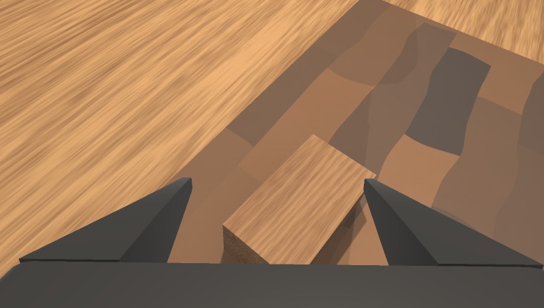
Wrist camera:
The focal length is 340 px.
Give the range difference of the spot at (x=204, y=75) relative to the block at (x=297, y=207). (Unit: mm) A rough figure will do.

117

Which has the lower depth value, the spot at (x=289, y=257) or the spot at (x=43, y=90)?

spot at (x=289, y=257)

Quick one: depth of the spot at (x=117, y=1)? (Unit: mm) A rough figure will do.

379

